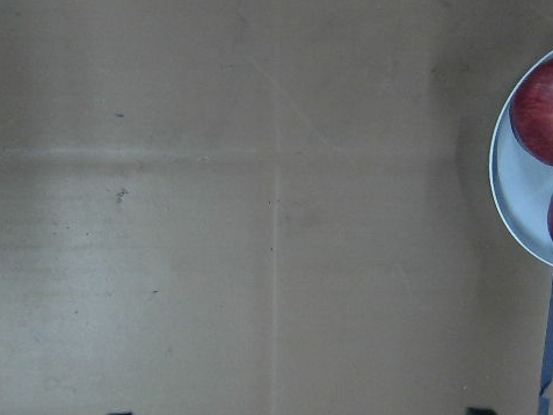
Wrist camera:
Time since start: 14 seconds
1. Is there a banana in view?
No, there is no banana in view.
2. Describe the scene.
A mostly bare, brownish-grey surface with scuffs and faint crease-like lines fills the view. At the right edge is a partly visible pale plate holding a dark red, rounded fruit, with a bit of another red item below it. Small dark shapes show along the bottom edge.
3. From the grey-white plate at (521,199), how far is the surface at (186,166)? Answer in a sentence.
The straight-line distance between the grey-white plate at (521,199) and the surface at (186,166) is 25.9 cm.
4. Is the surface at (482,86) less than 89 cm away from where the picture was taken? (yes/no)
Yes.
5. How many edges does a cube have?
A cube has 12 edges.
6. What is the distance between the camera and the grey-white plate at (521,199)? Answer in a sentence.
The depth of the grey-white plate at (521,199) is 42.1 cm.
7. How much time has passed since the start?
14 seconds have passed since the start.
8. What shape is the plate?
The plate looks round, though part of it is cut off.
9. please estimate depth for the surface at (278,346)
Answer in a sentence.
Relative to the camera, the surface at (278,346) sits at a depth of 43.9 cm.
